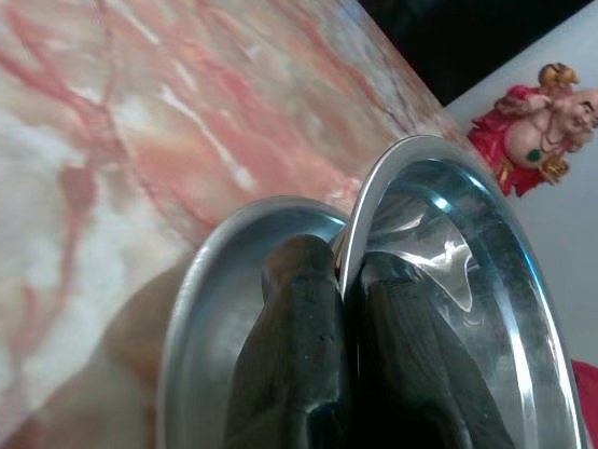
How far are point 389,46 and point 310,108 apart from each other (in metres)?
0.49

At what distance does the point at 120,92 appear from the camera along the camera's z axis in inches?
8.21

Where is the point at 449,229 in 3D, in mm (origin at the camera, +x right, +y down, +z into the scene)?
(62, 2, 178)

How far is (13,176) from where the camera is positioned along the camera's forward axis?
14.9cm

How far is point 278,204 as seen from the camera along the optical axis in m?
0.19

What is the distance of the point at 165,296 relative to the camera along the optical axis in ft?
0.55

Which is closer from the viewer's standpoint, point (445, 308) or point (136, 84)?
point (445, 308)

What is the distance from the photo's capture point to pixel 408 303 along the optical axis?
7.3 cm

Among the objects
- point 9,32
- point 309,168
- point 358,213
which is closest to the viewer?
point 358,213

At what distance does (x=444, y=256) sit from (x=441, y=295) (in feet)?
0.05

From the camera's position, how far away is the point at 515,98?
1.18m

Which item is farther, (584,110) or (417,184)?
(584,110)

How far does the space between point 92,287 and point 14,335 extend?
0.03 metres

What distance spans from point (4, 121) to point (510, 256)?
0.20 meters

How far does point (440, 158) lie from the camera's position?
0.14 meters

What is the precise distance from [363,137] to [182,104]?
226 mm

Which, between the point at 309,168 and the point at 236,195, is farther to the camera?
the point at 309,168

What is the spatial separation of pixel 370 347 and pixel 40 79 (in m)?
0.18

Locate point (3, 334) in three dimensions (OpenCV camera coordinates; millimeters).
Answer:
(-84, 31, 124)

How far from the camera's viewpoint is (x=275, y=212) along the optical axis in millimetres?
191

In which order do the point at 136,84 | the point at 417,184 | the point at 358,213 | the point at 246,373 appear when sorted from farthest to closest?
the point at 136,84 > the point at 417,184 > the point at 358,213 > the point at 246,373

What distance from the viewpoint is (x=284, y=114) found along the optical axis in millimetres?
324

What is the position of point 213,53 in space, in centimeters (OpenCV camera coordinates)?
(-5.8, -11.6, 29.3)
